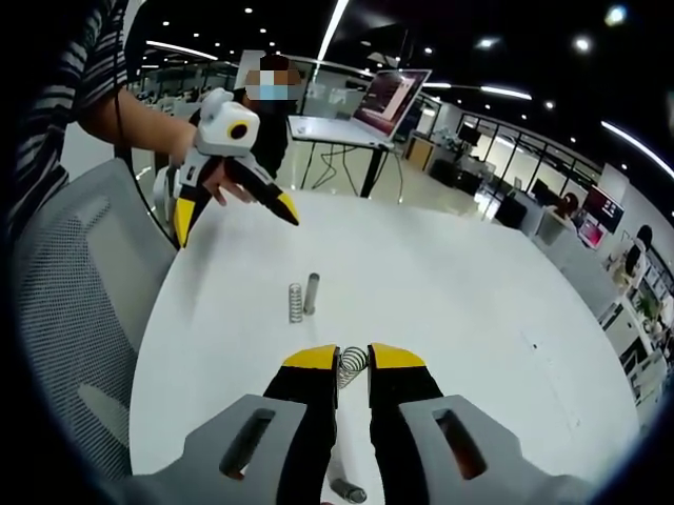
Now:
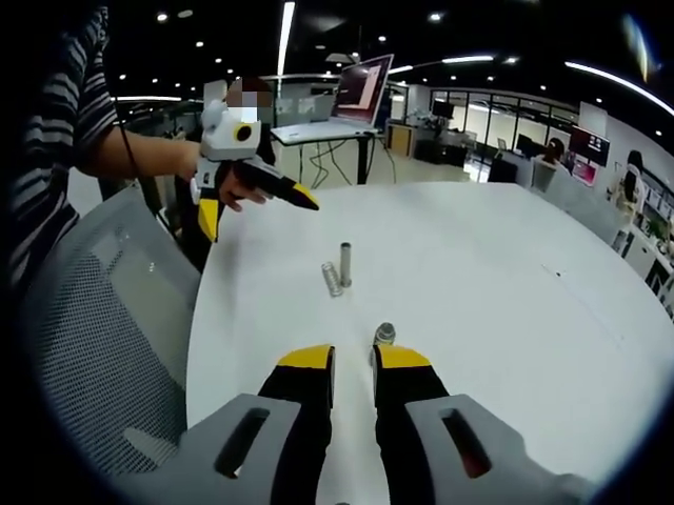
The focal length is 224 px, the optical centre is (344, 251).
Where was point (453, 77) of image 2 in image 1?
[487, 106]
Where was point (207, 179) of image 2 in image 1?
[192, 174]
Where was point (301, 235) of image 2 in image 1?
[282, 242]
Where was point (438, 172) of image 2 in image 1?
[448, 194]
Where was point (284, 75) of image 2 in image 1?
[324, 61]
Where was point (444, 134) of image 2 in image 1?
[464, 159]
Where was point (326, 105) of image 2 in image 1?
[355, 102]
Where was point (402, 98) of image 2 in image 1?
[433, 113]
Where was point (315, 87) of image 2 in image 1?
[350, 81]
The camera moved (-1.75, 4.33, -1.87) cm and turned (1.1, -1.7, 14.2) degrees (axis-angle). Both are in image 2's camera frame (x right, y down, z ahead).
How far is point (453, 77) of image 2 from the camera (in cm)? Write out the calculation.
Same point in image 1: (487, 106)
Lens distortion: too large to triangulate
Estimated depth ≈ 384.9 cm
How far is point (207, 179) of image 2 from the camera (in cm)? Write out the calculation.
Same point in image 1: (192, 174)
Lens distortion: too large to triangulate
Estimated depth ≈ 20.7 cm
